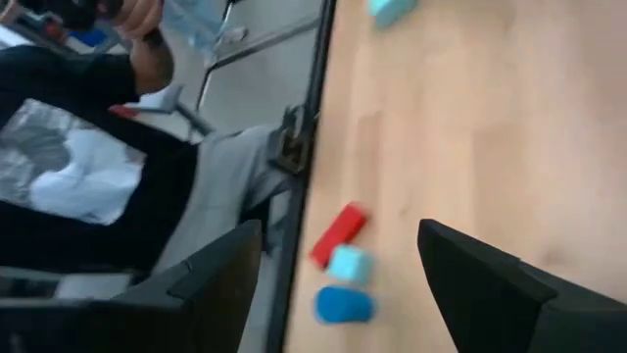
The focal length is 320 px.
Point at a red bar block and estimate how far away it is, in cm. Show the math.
Pixel: (337, 235)
Endpoints: (316, 262), (362, 207)
Apparent span = √((362 − 316)² + (262 − 207)²) = 72 px
True span ≈ 7.5 cm
Distance = focal length × true span / apparent span = 320 × 7.5 / 72 = 33.3 cm
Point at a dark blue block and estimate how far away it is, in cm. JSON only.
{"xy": [342, 304], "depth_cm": 25.8}
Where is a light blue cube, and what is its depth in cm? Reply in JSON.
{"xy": [349, 264], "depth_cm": 30.1}
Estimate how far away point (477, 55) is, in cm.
33.7
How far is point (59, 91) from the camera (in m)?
0.622
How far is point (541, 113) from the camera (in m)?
0.282
